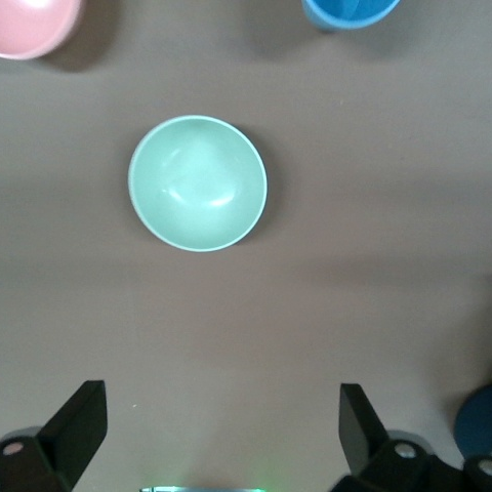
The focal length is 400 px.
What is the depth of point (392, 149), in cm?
42.8
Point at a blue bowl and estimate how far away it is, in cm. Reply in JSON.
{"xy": [199, 187], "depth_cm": 44.3}
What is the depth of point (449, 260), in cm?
47.2
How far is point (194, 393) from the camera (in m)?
0.548
